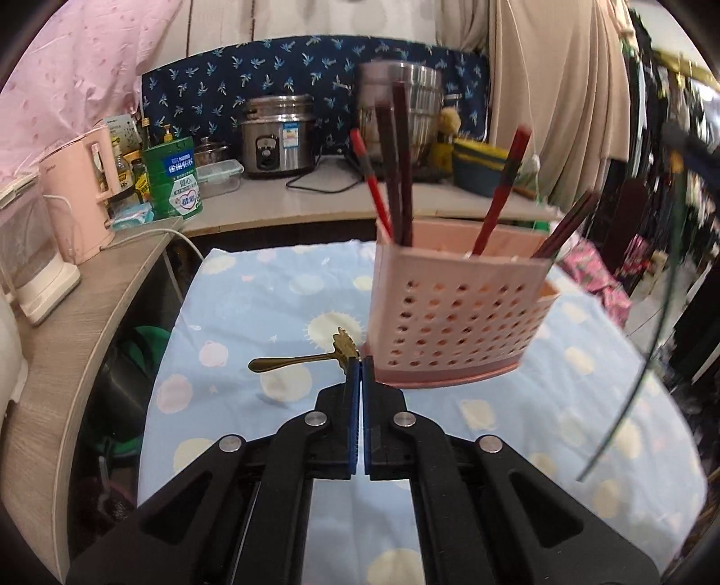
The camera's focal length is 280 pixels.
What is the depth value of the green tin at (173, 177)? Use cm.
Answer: Approx. 45.4 centimeters
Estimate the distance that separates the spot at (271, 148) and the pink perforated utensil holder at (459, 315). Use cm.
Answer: Approx. 71.9 centimeters
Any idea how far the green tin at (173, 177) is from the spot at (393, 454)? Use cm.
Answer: Approx. 63.2 centimeters
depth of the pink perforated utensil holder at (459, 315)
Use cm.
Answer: Approx. 20.8 centimeters
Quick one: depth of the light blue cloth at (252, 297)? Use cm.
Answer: Approx. 34.5 centimeters
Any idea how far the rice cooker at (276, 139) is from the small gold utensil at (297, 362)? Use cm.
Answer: Approx. 67.2 centimeters
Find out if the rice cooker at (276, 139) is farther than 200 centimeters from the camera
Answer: No
